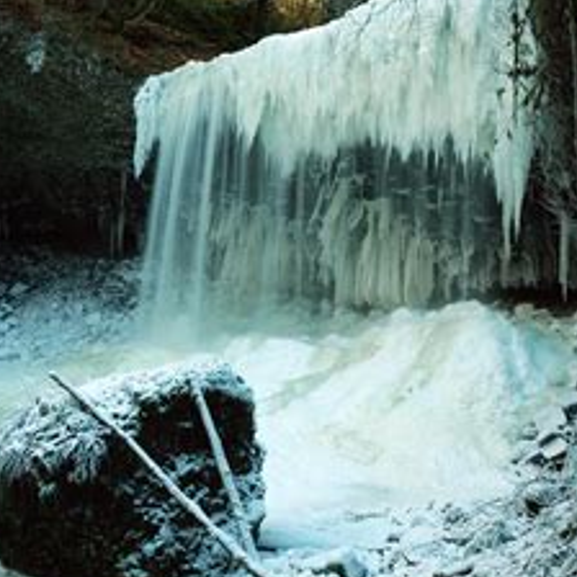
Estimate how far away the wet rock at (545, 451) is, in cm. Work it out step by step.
Edge pixels: (529, 455), (566, 455)
Real size ≈ 22.6 cm
Apparent size = 566 - 529 = 37 px
Focal length ≈ 920 px
Depth = focal length · real size / apparent size = 920 · 22.6 / 37 = 561.9 cm
